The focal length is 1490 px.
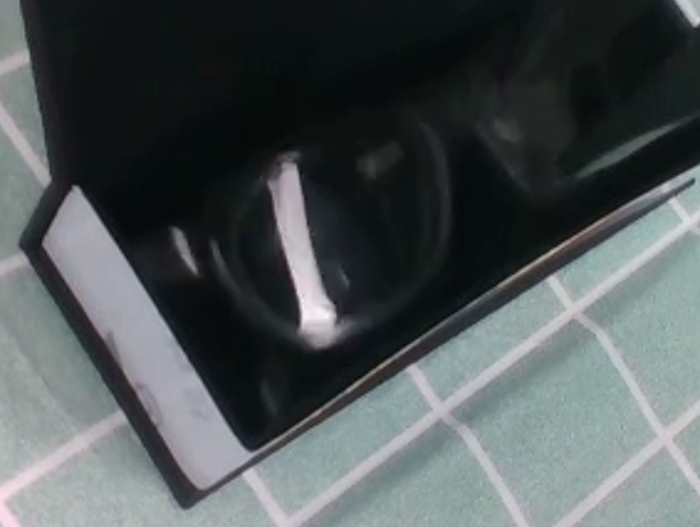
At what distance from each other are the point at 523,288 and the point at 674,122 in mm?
93

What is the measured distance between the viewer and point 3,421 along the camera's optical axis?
30.6 centimetres

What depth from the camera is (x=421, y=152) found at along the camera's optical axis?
31.8 cm

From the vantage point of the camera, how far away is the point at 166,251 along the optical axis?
0.961 ft

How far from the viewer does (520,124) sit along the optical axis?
329mm

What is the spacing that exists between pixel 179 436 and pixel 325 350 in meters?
0.034

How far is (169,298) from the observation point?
0.289 meters

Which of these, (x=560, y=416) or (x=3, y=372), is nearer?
(x=3, y=372)

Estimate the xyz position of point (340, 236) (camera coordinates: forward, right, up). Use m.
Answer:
(0.305, -0.002, 0.006)

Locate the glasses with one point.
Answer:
(325, 231)

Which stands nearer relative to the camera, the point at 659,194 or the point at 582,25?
the point at 582,25

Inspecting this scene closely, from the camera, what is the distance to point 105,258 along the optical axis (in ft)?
0.956

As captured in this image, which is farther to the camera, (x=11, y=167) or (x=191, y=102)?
(x=11, y=167)

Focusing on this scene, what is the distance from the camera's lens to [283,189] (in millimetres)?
303

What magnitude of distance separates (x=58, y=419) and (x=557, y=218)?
4.52 inches

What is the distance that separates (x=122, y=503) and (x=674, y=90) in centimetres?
13.9

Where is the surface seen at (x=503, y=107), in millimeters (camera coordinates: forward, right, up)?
(329, 34, 35)

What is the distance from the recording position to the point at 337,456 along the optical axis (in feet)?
1.070
